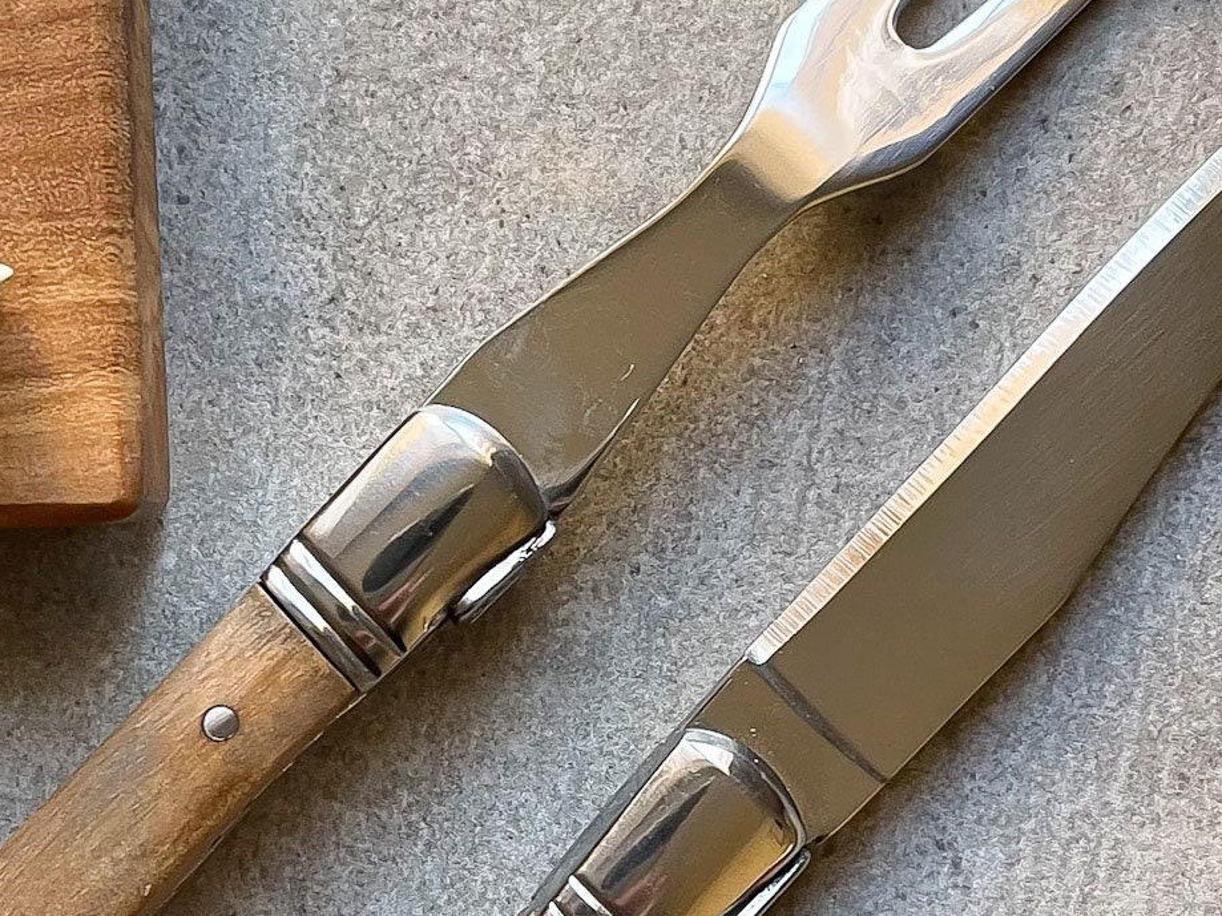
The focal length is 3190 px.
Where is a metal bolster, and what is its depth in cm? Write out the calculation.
Pixel: (411, 544)
Edge pixels: (305, 637), (517, 451)
Apparent size = √((517 − 305)² + (637 − 451)²) = 282 px
Actual size ≈ 2.4 cm
Distance from the camera = focal length × actual size ÷ apparent size = 3190 × 2.4 ÷ 282 = 27.1 cm
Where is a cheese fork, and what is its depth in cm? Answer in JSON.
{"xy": [400, 552], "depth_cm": 27.0}
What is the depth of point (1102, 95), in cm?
28.6
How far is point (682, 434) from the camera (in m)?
0.29
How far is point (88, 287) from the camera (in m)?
0.27
